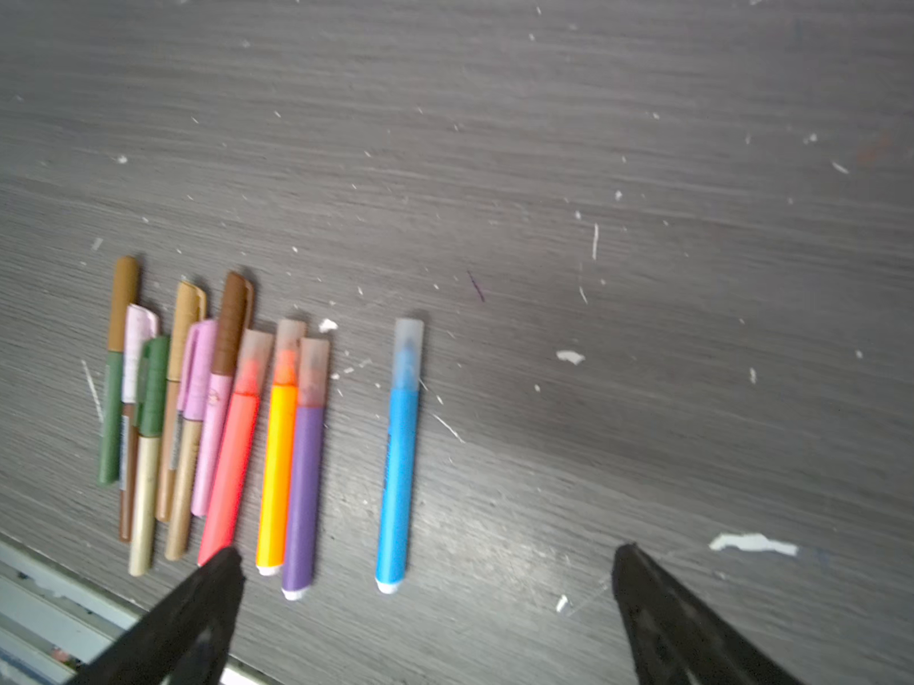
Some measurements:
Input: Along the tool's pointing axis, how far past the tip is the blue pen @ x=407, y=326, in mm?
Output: 128 mm
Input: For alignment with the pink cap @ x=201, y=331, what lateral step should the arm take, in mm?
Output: 135 mm to the left
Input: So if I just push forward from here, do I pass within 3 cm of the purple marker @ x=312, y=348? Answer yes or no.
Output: no
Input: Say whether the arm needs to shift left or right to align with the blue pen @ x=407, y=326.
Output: left
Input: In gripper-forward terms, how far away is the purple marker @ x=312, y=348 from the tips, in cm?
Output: 13.2 cm
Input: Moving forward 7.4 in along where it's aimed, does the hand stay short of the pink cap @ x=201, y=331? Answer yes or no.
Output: no
